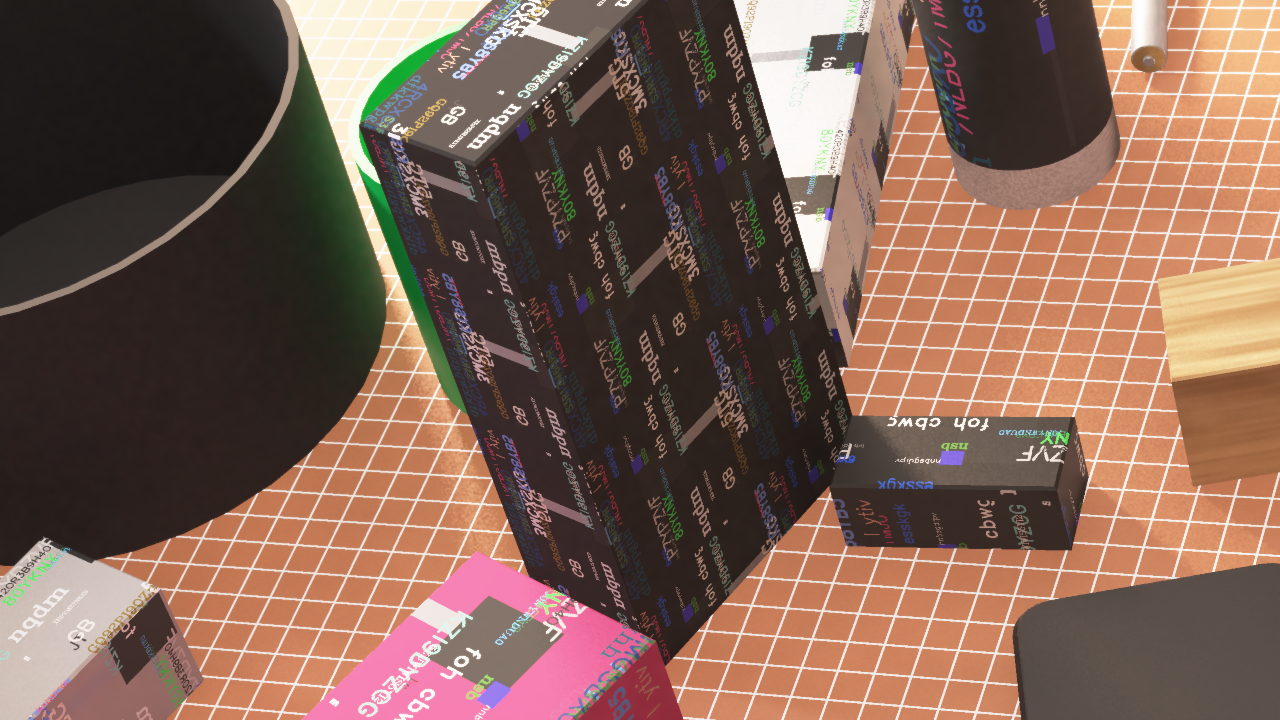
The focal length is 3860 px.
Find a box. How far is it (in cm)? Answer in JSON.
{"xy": [960, 482], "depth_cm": 99.0}
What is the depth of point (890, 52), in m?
1.138
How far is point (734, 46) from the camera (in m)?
0.944
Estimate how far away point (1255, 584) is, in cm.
96.1
